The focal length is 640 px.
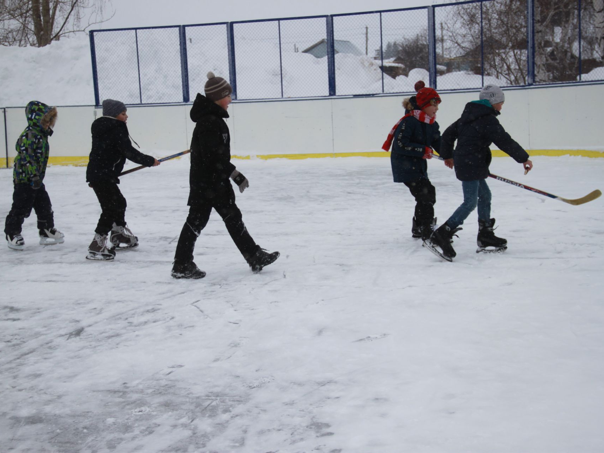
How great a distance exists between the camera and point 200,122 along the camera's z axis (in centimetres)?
433

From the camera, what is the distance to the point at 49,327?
12.0 ft

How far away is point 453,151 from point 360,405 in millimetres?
2929

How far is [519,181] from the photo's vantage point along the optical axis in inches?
341

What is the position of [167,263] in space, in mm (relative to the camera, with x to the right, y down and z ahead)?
(-1094, 298, 5194)

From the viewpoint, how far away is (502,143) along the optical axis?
4732 mm

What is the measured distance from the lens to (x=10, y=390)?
2.83 m

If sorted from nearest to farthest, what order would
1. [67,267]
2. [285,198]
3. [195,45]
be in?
1. [67,267]
2. [285,198]
3. [195,45]

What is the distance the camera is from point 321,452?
7.27 ft

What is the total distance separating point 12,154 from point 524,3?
10775mm

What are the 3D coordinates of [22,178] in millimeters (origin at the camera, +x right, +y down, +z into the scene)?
(-2463, -426, 5616)

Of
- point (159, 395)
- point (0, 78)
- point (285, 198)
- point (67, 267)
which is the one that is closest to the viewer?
point (159, 395)

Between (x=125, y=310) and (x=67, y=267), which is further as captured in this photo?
(x=67, y=267)

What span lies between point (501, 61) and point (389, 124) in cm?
244

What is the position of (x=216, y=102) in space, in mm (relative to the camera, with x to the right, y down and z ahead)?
(-581, -845, 4355)

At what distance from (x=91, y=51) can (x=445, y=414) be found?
1283 centimetres

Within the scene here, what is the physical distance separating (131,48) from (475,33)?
767 cm

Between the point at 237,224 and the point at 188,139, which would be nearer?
the point at 237,224

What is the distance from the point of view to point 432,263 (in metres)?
4.87

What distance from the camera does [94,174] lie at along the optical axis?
5.24 m

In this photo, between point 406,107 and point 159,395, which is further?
point 406,107

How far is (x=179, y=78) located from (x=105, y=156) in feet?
38.6

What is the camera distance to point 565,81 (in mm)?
11470
